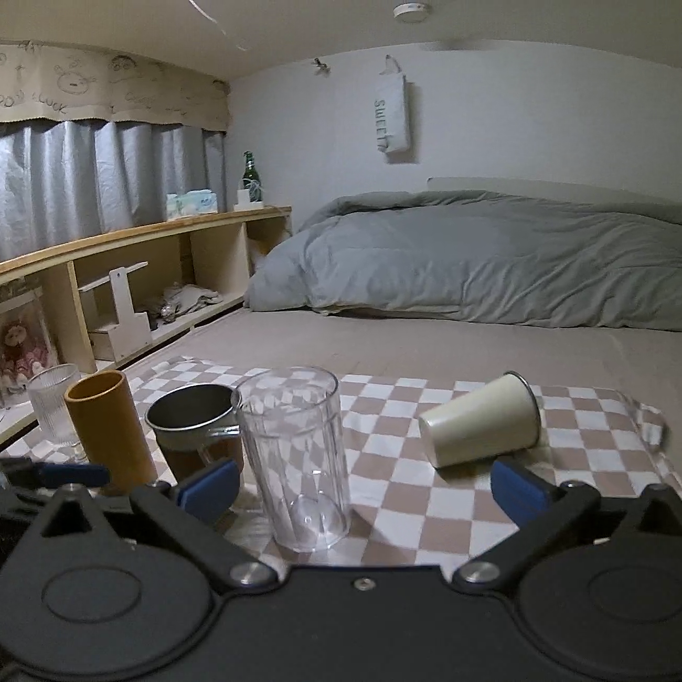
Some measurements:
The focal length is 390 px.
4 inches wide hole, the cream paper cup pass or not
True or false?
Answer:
True
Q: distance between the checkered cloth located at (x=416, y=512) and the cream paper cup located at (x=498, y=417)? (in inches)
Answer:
4.5 inches
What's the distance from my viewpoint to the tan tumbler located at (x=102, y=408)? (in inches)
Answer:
11.7 inches
